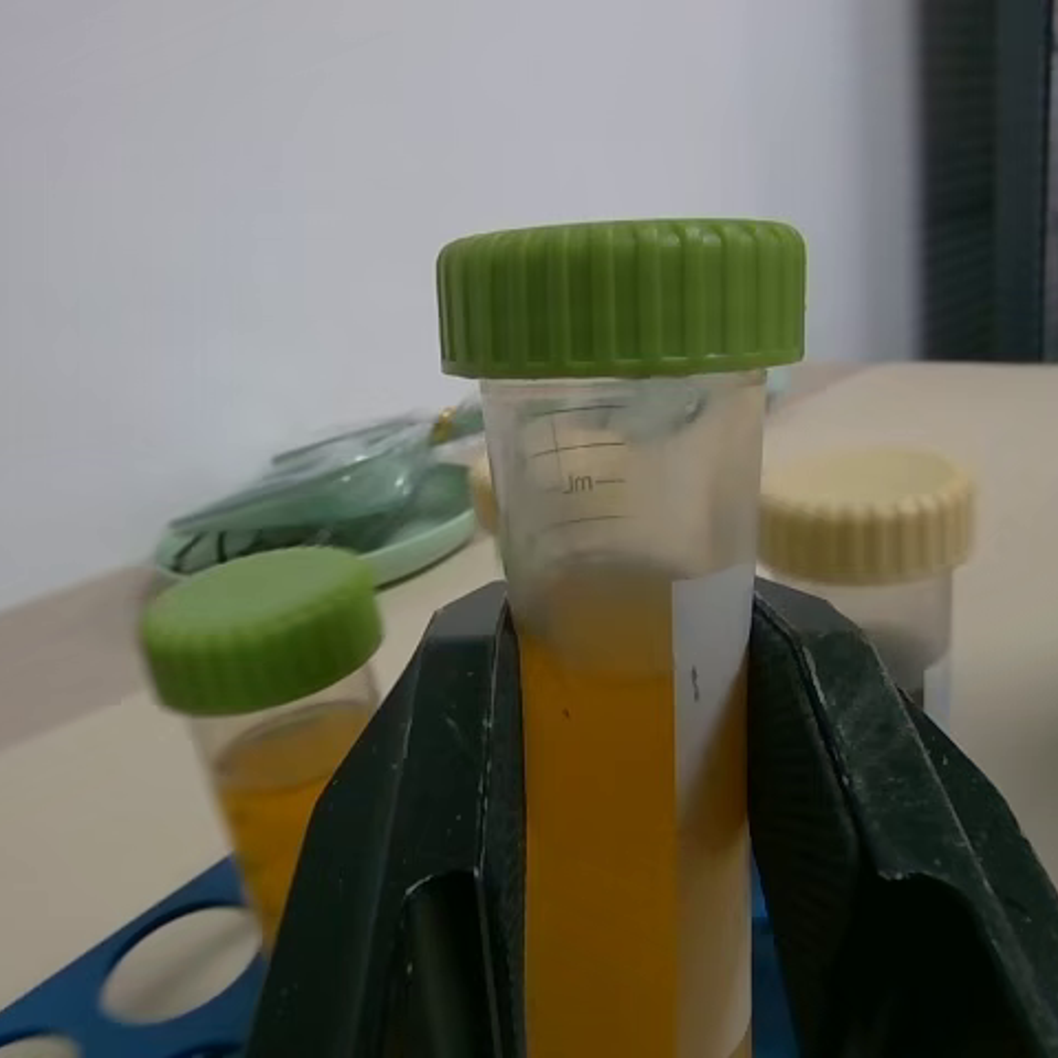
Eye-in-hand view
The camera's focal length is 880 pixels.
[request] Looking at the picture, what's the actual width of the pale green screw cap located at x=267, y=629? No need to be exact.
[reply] ~0.03 m
